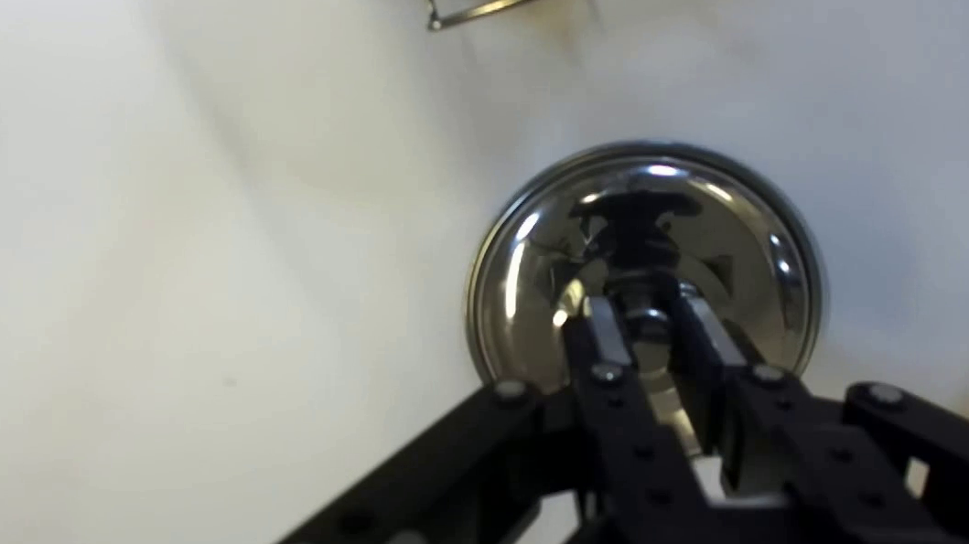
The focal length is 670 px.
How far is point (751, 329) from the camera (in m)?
0.177
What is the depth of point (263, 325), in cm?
19.8
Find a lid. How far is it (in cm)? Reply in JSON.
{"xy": [664, 196], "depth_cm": 16.8}
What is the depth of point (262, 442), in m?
0.212
